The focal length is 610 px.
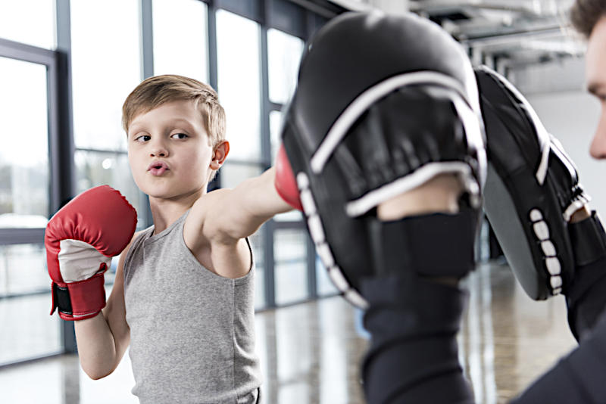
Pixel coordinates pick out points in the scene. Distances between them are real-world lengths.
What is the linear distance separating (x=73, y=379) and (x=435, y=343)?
3.64 m

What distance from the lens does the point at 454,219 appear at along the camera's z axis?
0.45m

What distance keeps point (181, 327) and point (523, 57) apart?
12.6 meters

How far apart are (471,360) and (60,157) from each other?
10.5 feet

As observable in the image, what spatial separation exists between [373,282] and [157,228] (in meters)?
0.82

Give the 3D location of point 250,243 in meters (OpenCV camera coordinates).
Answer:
(-0.10, 0.08, 1.14)

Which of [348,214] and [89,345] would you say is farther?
[89,345]

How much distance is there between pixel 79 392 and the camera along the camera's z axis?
10.9 feet

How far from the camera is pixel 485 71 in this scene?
778mm

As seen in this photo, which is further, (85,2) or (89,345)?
(85,2)

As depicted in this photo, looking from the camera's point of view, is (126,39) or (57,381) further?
(126,39)

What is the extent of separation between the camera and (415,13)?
8758 millimetres

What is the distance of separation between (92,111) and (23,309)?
1748mm

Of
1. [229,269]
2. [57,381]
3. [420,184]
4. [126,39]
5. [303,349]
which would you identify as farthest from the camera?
[126,39]

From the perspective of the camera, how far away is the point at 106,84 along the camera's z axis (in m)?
4.96

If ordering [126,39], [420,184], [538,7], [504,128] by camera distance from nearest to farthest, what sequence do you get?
[420,184], [504,128], [126,39], [538,7]

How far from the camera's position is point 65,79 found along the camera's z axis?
14.7ft

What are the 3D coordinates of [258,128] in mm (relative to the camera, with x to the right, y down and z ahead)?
(-481, -802, 6602)

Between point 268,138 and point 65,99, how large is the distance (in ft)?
8.34

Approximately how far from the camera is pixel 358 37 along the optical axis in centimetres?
49

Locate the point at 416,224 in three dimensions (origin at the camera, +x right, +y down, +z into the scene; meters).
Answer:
(0.08, 0.02, 0.44)

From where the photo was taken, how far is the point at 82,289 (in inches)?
45.1

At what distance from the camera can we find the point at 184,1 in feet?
18.9
